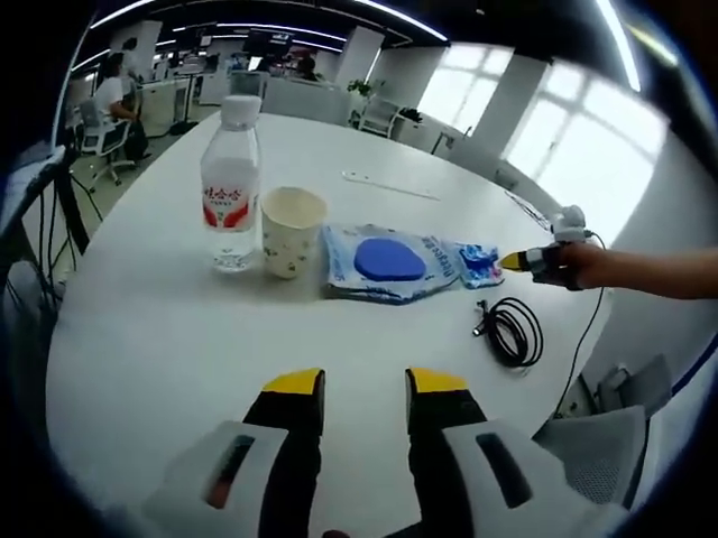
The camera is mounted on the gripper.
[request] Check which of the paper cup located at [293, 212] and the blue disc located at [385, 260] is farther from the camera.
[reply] The blue disc is the farther one.
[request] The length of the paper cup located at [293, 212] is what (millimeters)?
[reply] Probably 96 millimeters.
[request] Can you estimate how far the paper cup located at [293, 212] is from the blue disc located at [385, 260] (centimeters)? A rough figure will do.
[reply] Straight line: 14 centimeters.
